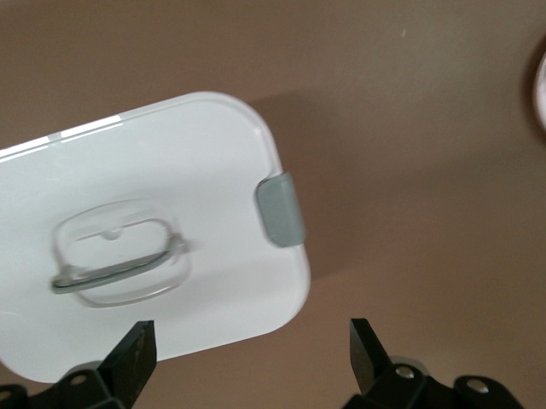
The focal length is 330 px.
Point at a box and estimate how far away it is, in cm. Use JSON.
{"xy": [170, 163], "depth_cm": 28.8}
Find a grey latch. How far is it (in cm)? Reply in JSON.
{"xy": [280, 210], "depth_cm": 29.2}
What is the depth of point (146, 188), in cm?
29.4
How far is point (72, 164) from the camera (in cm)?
28.8
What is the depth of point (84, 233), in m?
0.303
